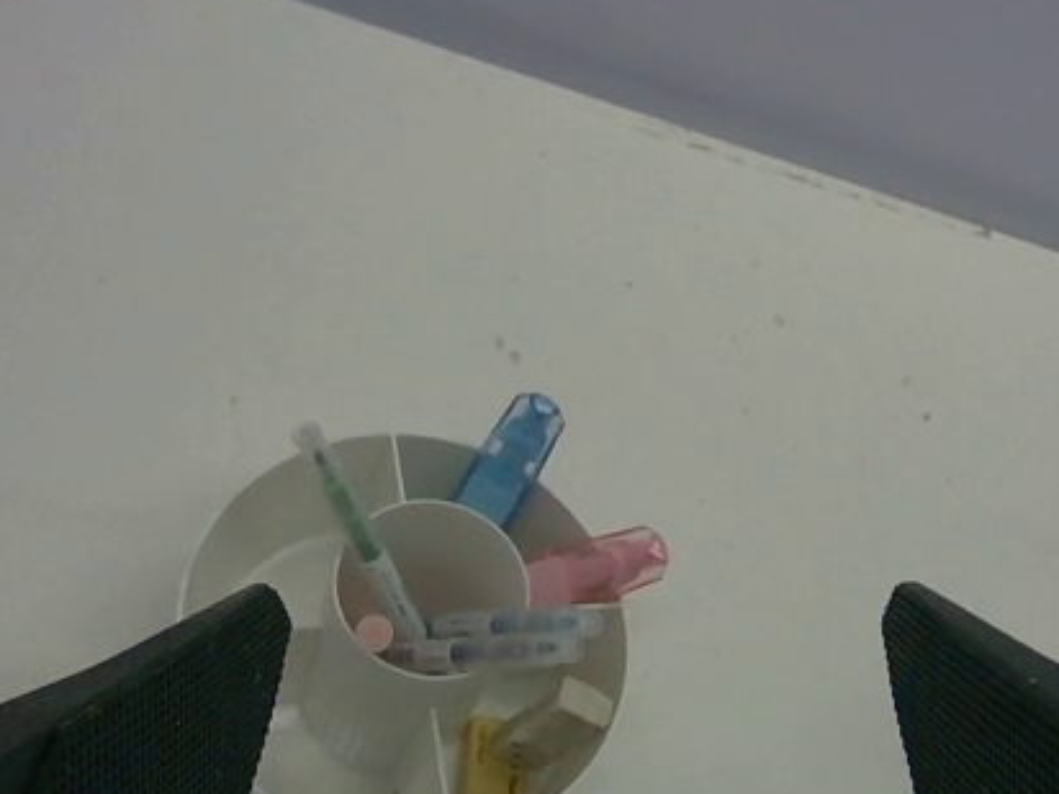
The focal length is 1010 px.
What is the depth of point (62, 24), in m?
0.542
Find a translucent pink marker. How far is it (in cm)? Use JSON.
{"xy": [607, 566], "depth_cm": 35.2}
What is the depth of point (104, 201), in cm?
48.9
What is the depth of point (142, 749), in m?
0.107
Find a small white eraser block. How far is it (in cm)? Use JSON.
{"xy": [551, 728], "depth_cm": 34.2}
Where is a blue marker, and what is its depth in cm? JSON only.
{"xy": [499, 479], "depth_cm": 36.1}
